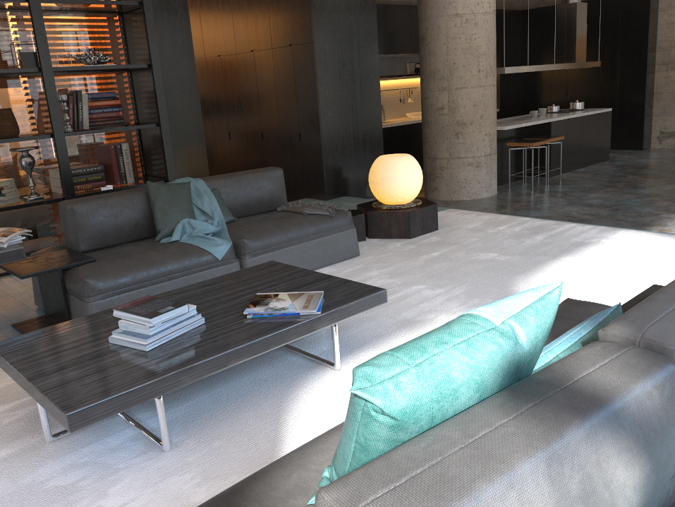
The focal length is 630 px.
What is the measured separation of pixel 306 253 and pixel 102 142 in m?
2.71

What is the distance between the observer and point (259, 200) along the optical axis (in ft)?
15.4

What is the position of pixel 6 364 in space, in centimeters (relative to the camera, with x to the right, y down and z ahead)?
(-129, 43, 246)

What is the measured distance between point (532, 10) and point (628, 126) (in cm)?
329

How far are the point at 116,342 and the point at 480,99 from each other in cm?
717

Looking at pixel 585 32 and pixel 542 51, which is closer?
pixel 585 32

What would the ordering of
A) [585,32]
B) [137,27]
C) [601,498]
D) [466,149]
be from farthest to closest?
[585,32] → [466,149] → [137,27] → [601,498]

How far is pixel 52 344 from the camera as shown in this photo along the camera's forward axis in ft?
8.49

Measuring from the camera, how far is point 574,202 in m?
8.24

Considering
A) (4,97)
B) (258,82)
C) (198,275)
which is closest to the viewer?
(198,275)

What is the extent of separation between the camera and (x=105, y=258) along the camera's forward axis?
3.69 m

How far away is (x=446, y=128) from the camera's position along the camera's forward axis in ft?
28.7

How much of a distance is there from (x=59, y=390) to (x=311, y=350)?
1238mm

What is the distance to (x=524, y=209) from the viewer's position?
26.4ft

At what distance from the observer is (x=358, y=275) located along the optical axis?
4237 millimetres

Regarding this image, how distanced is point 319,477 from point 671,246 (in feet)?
12.5

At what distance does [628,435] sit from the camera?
113 centimetres

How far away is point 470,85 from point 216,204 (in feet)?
17.5

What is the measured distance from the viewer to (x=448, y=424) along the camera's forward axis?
110 cm

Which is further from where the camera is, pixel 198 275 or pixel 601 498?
pixel 198 275

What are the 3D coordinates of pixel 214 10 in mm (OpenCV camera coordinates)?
(-1554, -3051, 7874)

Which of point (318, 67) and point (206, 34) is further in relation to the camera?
point (206, 34)

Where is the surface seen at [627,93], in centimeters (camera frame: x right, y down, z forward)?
(585, -322, 1256)
